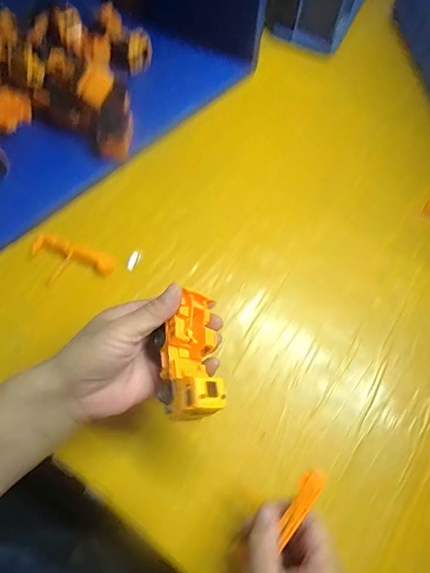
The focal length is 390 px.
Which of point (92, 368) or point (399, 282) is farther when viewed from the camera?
point (399, 282)

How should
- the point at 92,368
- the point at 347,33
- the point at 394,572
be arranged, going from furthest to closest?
the point at 347,33
the point at 394,572
the point at 92,368

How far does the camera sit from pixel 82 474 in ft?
1.23

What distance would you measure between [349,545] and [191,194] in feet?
1.38

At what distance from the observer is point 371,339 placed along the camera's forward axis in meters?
0.44

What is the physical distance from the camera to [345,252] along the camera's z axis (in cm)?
48.2

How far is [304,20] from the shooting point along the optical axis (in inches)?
23.53

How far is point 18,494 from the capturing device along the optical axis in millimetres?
484

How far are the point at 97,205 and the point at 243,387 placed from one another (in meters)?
0.29

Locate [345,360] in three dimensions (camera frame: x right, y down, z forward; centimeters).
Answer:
(14.1, 8.0, 42.3)

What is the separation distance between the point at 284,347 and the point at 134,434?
7.10 inches

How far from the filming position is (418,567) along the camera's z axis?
356 mm

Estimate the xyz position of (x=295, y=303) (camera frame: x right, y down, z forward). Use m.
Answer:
(0.093, 0.019, 0.449)

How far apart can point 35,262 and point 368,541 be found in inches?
17.64

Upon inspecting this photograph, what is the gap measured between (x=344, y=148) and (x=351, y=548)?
0.47m

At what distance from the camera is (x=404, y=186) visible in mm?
520

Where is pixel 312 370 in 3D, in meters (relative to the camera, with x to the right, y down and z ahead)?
(0.105, 0.090, 0.419)

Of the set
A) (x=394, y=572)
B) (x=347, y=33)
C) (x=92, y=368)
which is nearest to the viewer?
(x=92, y=368)

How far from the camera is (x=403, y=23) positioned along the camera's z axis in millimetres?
646

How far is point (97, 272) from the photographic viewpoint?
0.45 m

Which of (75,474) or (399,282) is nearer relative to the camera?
(75,474)

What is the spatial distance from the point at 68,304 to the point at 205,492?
0.802ft

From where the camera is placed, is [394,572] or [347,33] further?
[347,33]
